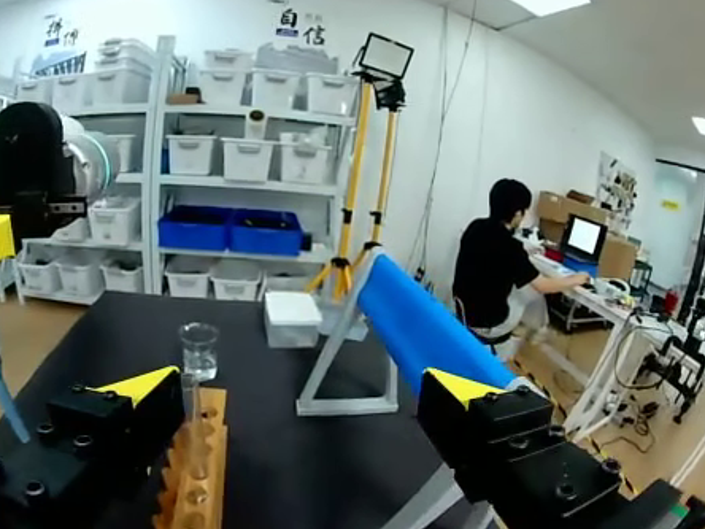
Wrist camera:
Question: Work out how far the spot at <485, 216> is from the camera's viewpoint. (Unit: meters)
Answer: 2.920 m

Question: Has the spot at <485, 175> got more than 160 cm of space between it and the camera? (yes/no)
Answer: yes

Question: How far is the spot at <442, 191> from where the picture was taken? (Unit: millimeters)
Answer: 2713 mm

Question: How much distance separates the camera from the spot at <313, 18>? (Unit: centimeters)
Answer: 199.3 cm

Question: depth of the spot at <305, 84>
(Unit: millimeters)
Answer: 1804 mm

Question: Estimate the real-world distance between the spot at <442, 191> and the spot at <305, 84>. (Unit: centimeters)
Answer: 144.8 cm

